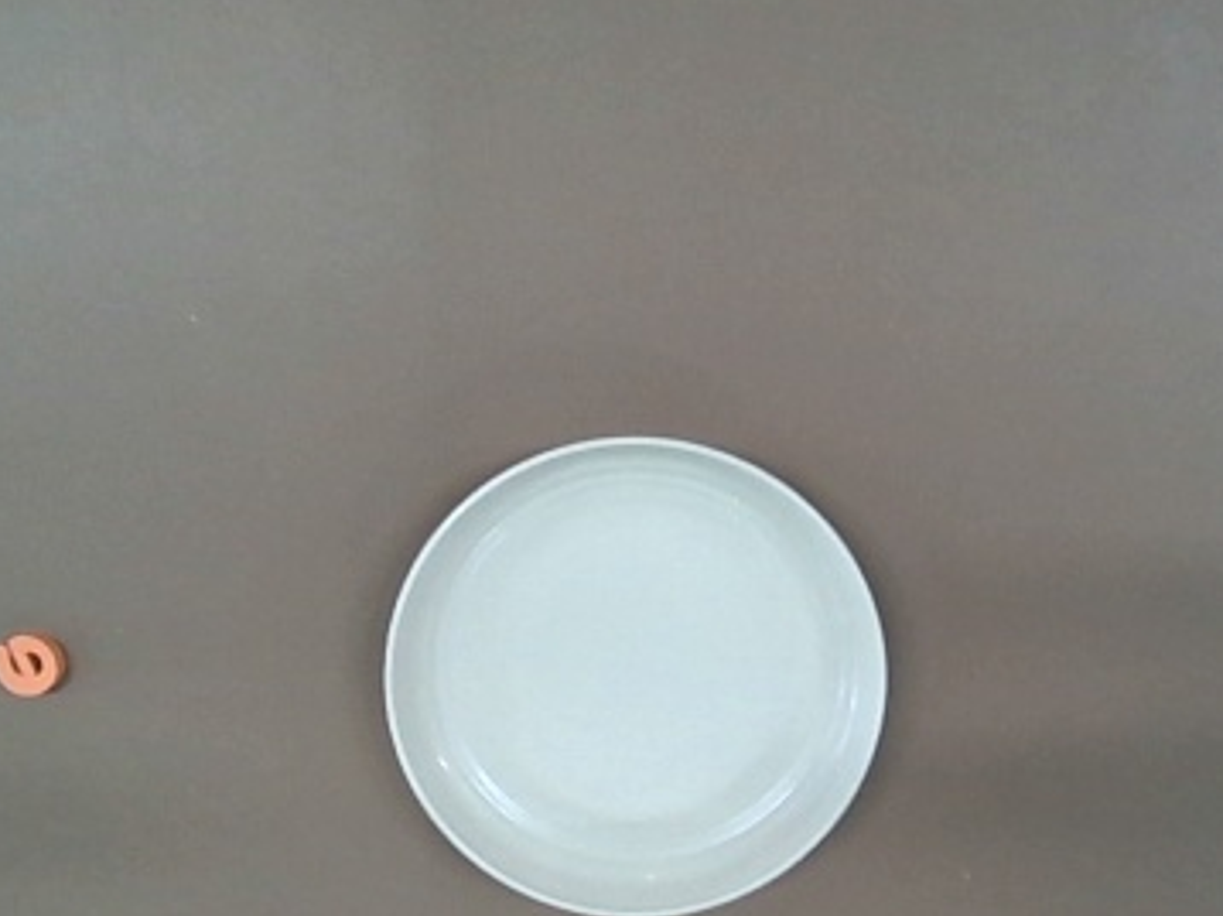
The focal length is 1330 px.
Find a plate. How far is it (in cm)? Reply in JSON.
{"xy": [637, 675], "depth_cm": 54.4}
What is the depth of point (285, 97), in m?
0.50
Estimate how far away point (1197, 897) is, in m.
0.57
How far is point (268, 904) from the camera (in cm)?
56.6
